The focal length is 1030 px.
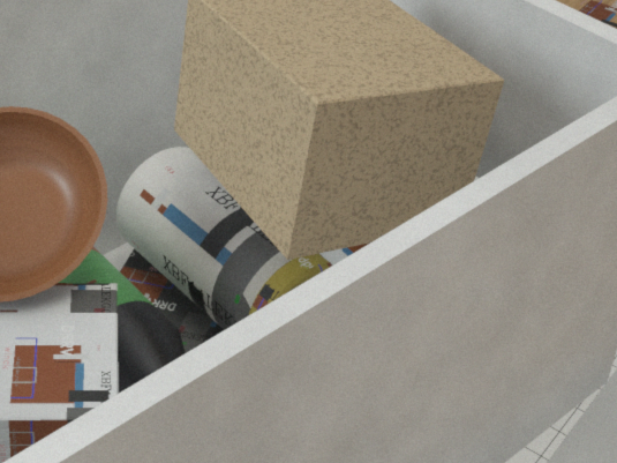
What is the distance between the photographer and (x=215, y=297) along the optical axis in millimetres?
567

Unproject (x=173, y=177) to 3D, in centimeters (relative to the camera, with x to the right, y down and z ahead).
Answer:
(-8.0, -3.2, 60.8)

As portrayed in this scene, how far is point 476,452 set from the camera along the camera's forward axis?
1.791 feet

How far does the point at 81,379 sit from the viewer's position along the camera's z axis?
1.522ft

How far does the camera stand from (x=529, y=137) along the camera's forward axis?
1.868 ft

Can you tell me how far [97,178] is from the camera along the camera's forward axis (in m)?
0.506

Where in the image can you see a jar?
(205, 238)

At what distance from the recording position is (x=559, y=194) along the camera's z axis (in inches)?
17.78

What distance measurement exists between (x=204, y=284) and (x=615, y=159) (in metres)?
0.229

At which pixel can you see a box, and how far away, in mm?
(28,368), 464 mm

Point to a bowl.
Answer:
(2, 204)

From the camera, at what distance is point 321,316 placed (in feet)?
1.227

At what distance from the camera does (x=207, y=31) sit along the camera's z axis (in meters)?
0.498

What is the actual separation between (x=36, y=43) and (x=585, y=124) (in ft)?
1.011

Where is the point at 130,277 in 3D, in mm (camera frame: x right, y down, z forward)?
(-112, 29, 644)
